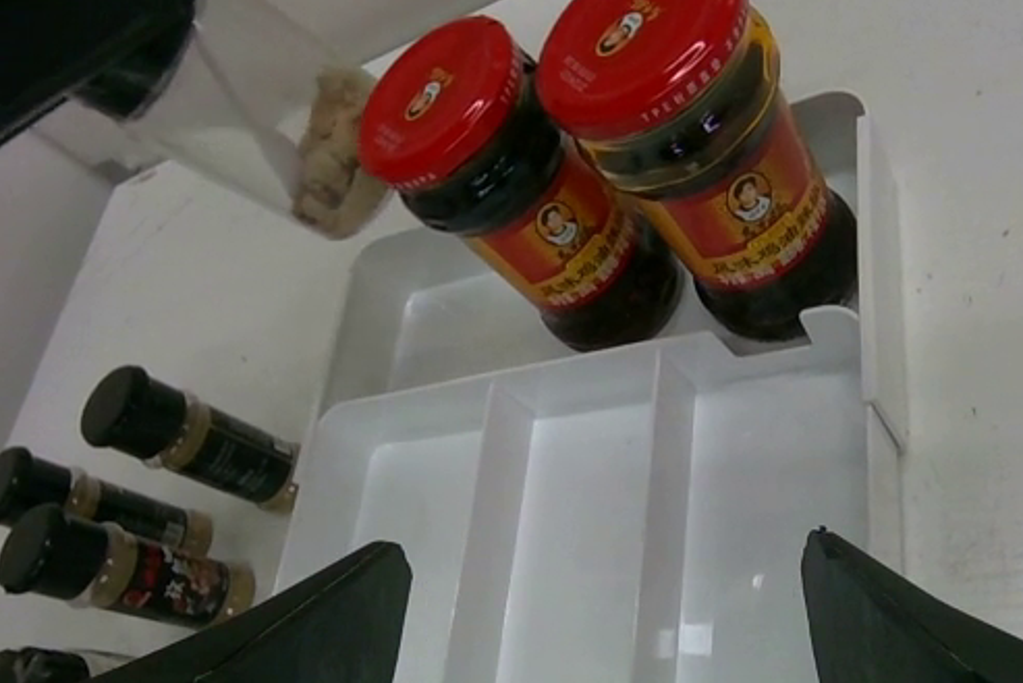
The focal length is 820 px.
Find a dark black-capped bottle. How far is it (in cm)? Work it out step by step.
Location: (67, 557)
Endpoints: (120, 611), (134, 535)
Apparent span = √((134 - 120)² + (611 - 535)²) = 77 px
Physical span ≈ 3.5 cm
Distance from the camera = focal length × physical span / apparent span = 820 × 3.5 / 77 = 37.3 cm
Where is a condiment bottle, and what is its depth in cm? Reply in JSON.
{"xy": [457, 131], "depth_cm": 25.3}
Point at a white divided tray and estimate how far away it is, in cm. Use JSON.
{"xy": [660, 461], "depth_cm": 30.0}
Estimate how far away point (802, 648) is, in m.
0.272
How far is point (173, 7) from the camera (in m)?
0.244
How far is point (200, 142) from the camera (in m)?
0.272
